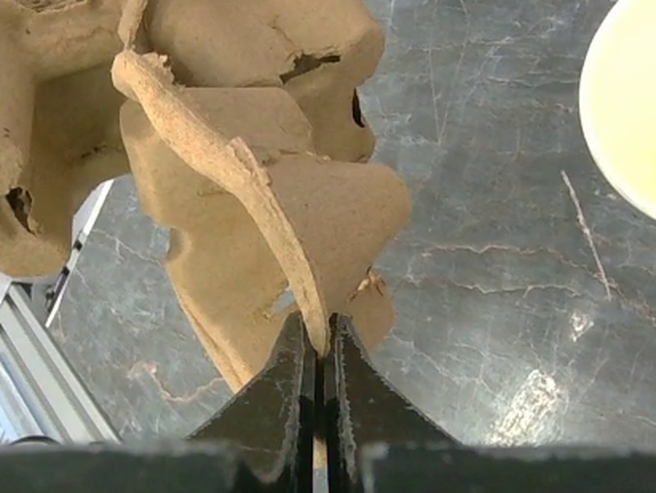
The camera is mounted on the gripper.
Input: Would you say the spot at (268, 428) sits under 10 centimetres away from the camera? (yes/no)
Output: Yes.
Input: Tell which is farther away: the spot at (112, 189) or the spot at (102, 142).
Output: I'd go with the spot at (112, 189).
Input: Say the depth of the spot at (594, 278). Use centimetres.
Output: 30.3 centimetres.
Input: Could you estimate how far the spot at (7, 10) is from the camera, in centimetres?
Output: It's roughly 17.3 centimetres from the lens.
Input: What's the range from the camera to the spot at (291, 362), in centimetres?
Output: 11.1 centimetres, roughly.
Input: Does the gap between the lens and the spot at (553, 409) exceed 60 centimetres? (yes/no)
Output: No.
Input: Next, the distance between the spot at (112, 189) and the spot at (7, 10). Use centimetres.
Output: roughly 39.1 centimetres
